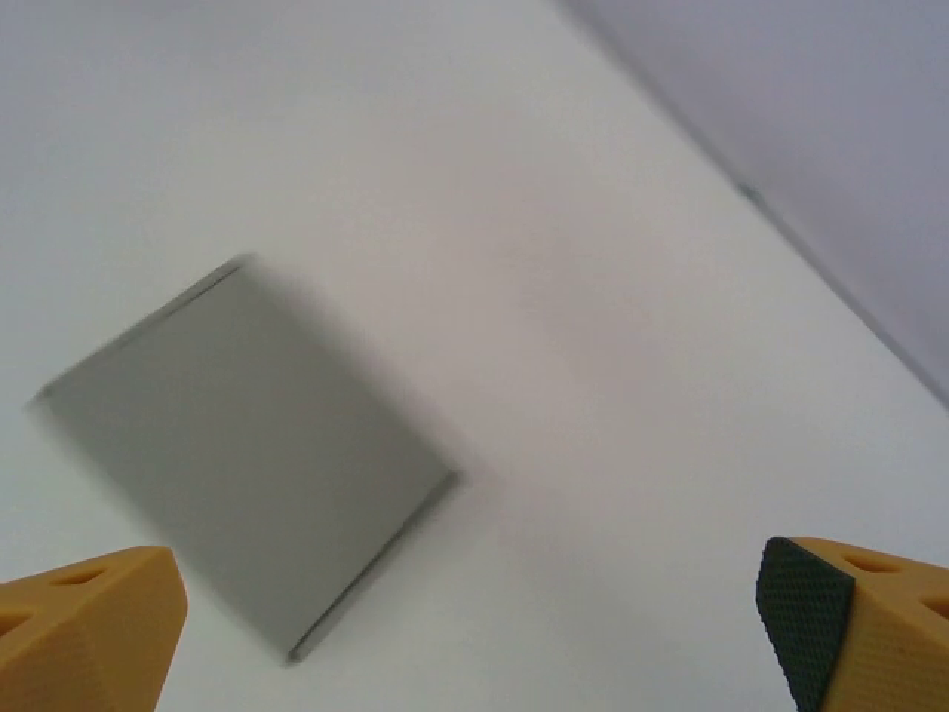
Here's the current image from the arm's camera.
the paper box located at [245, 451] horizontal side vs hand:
Left.
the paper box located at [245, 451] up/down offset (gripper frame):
Down 8.8 centimeters.
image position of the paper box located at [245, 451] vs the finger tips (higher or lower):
Higher.
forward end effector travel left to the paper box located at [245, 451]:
15.7 centimeters.
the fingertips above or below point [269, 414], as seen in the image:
Below.
